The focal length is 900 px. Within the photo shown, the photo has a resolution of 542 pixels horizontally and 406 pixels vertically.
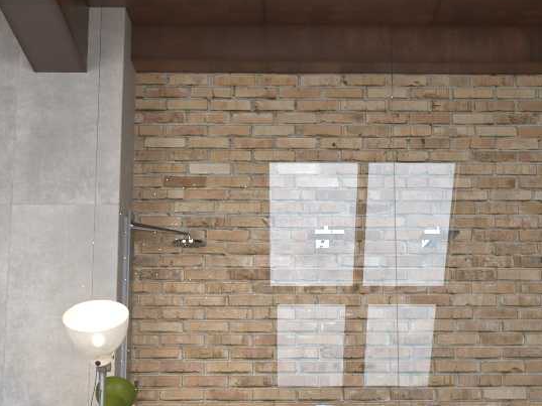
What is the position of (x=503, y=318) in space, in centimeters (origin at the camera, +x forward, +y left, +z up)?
(409, -108, -54)

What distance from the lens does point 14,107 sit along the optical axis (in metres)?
5.01

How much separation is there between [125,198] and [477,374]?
1829mm

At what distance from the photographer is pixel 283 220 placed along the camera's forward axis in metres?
4.21

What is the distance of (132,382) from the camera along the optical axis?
159 inches

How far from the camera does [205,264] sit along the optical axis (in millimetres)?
4163

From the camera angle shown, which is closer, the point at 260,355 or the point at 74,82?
the point at 260,355

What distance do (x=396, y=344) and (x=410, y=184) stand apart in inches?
29.9

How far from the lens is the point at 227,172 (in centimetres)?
426

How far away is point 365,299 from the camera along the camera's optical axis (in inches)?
162

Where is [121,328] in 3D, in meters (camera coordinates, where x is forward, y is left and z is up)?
(3.53, 0.59, -0.50)

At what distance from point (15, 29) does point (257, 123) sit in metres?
1.36

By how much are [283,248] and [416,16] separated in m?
1.33

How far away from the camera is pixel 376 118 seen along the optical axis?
431 centimetres

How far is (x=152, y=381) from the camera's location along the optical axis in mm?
4045

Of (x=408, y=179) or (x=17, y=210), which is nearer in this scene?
(x=408, y=179)

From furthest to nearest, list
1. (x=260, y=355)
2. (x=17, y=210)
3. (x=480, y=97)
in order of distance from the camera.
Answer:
(x=17, y=210), (x=480, y=97), (x=260, y=355)

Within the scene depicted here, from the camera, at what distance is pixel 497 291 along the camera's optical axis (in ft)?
13.5

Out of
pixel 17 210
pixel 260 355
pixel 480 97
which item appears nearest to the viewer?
pixel 260 355

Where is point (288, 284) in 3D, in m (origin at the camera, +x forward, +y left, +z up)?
(4.14, -0.08, -0.38)

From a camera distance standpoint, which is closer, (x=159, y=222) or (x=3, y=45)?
(x=159, y=222)

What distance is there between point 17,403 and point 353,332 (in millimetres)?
1844

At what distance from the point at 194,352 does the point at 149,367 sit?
212mm
